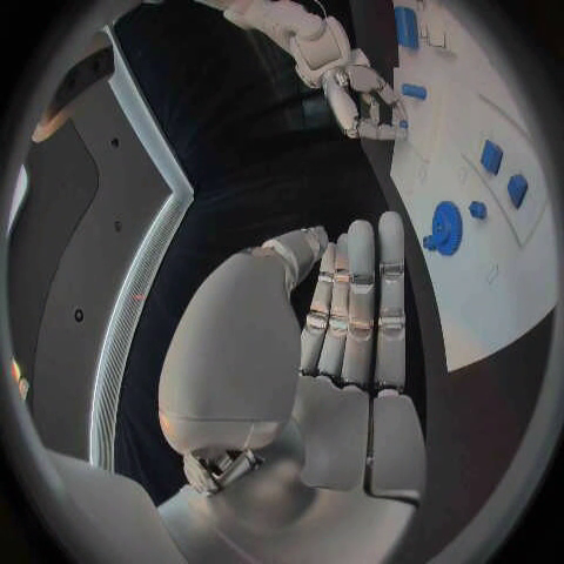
Looking through the camera, pixel (221, 158) is about 94 cm away.
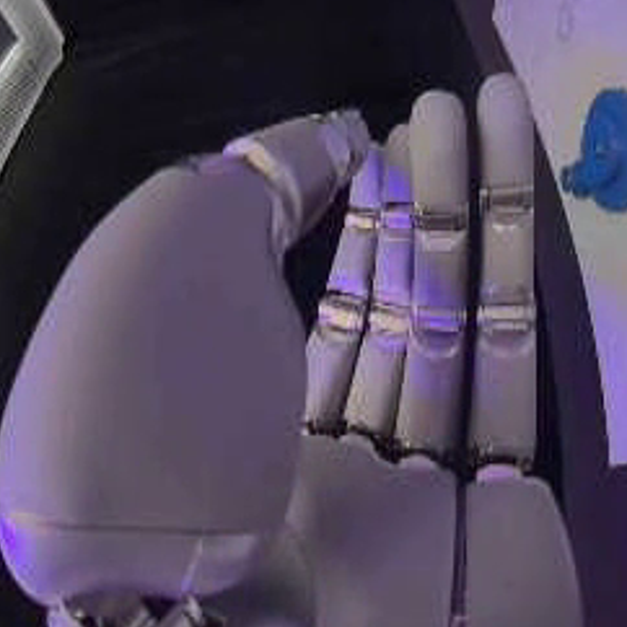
Looking through the camera, pixel (9, 53) is about 79 cm away.
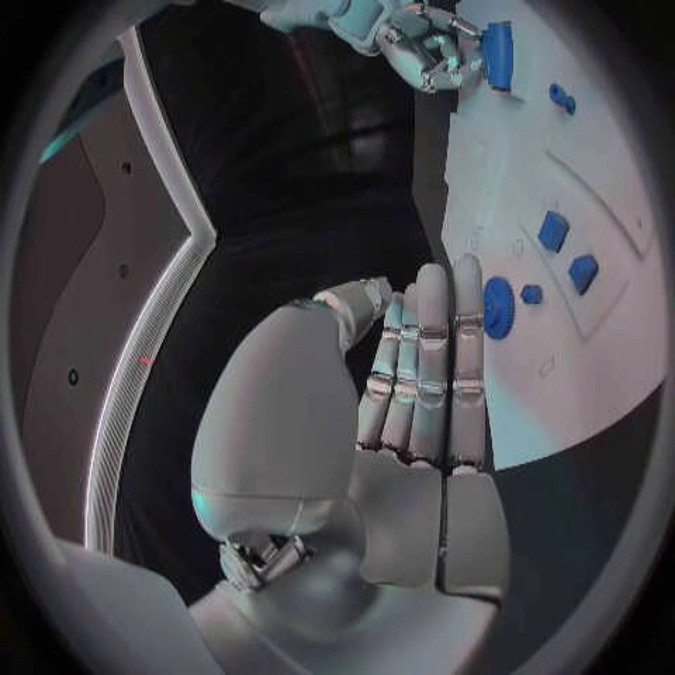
Looking through the camera, pixel (490, 411) is about 20 cm away.
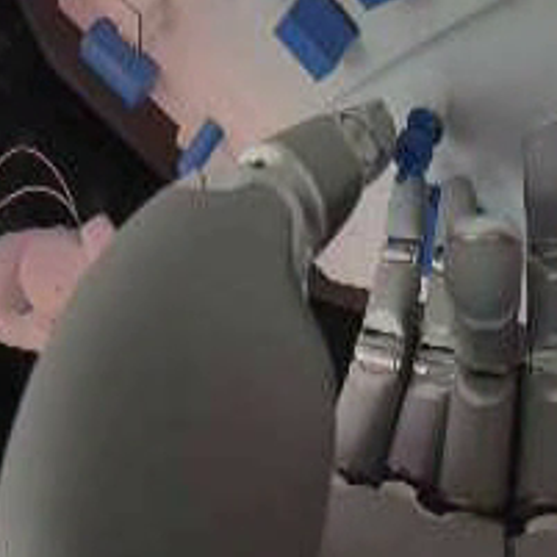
Looking through the camera, pixel (187, 34) is about 20 cm away.
